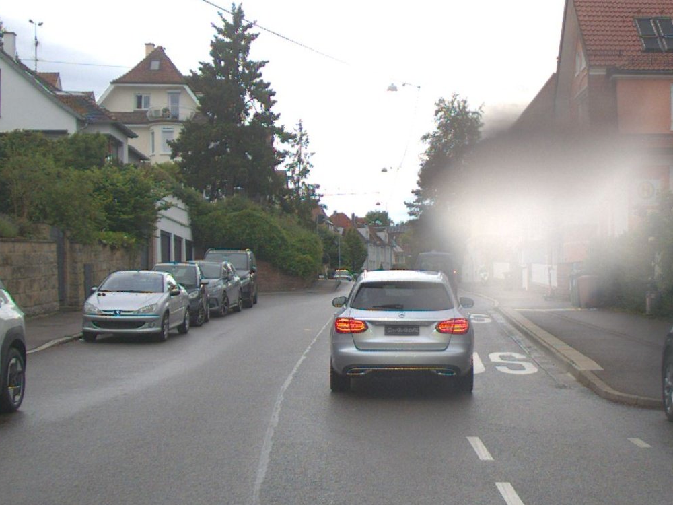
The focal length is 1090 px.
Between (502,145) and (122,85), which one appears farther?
(122,85)

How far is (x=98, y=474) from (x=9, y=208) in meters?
26.0

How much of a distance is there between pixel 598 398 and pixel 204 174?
159 feet

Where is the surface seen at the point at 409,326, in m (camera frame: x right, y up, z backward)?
(0.82, -0.80, -12.24)

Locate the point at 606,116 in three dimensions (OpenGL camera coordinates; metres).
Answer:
(10.61, 5.09, -42.01)

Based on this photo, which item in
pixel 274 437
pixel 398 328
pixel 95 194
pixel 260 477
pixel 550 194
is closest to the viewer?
pixel 260 477

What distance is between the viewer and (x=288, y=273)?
179ft

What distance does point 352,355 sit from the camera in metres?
12.2

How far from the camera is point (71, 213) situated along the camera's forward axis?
32.6m

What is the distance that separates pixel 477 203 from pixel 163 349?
56516 millimetres

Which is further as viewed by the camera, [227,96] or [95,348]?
[227,96]

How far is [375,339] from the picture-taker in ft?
40.4

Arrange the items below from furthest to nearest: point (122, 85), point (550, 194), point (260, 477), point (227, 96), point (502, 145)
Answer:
point (122, 85) > point (502, 145) > point (227, 96) > point (550, 194) > point (260, 477)

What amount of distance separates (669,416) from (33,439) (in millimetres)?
6318

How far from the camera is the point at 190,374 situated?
52.0 ft

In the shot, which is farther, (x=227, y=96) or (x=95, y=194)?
(x=227, y=96)

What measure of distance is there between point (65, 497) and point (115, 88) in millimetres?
76146

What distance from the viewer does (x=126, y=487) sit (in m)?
7.67

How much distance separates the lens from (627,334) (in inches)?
824

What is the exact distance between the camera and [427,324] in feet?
40.4

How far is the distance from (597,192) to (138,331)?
88.1 feet

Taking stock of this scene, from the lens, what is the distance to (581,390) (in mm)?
13257

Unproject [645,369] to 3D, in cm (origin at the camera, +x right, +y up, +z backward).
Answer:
(419, -152, -1448)
